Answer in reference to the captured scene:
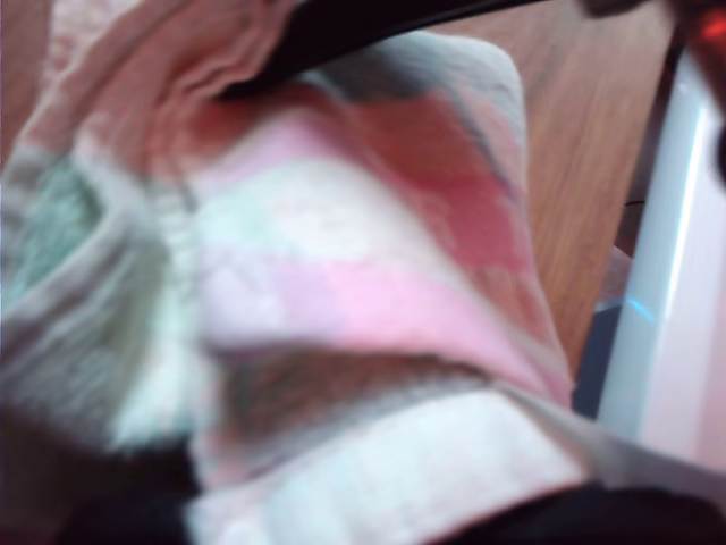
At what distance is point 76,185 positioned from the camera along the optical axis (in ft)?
0.34

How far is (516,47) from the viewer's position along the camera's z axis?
0.585 feet

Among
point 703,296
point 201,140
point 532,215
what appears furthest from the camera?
point 703,296

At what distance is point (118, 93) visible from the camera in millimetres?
107

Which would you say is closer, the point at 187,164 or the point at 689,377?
the point at 187,164

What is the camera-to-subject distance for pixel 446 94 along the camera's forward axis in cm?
14.4

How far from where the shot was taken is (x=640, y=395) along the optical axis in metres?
0.18

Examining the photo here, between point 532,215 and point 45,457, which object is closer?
point 45,457

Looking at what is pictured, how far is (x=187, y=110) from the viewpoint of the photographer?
114 mm

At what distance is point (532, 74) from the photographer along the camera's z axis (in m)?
0.18

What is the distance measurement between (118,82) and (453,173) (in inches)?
3.22

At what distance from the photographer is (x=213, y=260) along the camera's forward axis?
0.354ft

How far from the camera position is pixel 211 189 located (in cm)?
11.2

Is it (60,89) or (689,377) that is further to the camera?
(689,377)

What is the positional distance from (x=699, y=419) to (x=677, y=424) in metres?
0.01

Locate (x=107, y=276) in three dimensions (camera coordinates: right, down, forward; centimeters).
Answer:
(-5.3, 0.0, 10.3)

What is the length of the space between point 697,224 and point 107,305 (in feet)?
0.69

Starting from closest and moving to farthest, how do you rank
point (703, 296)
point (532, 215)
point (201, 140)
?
point (201, 140)
point (532, 215)
point (703, 296)

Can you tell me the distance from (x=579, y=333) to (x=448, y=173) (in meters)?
0.07

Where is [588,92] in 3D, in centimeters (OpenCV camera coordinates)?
(8.0, -6.8, 18.9)

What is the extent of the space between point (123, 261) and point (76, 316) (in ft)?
0.04

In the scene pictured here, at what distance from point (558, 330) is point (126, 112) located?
13.3 centimetres

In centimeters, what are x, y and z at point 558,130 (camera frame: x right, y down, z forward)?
(6.5, -5.2, 17.9)
